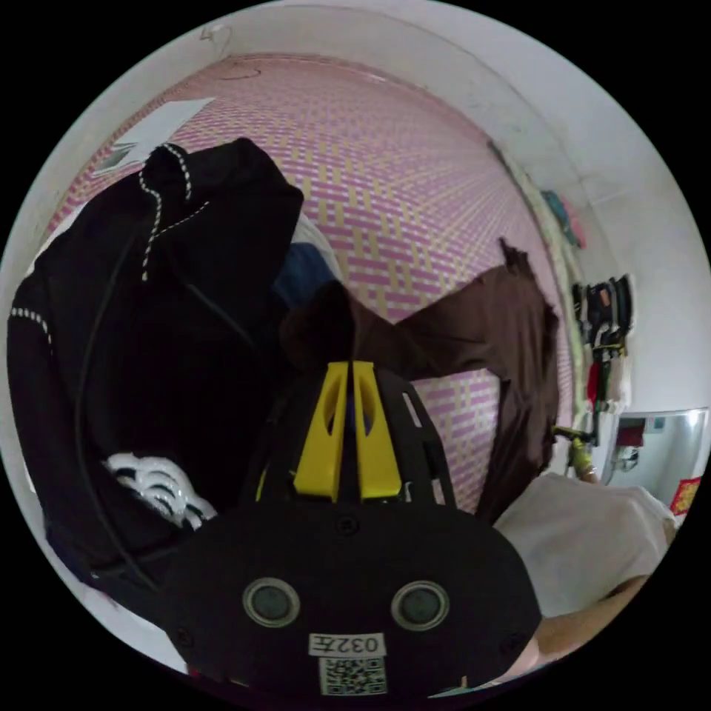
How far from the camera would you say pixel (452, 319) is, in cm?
Looks like 37.2 cm.
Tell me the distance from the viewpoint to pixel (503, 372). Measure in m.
Maybe 0.435 m.
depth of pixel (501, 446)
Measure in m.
Close to 0.429 m.
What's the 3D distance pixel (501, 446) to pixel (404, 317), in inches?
Around 16.2 in, point to point.
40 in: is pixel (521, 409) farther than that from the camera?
no
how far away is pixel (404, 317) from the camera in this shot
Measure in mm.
341 mm, roughly.
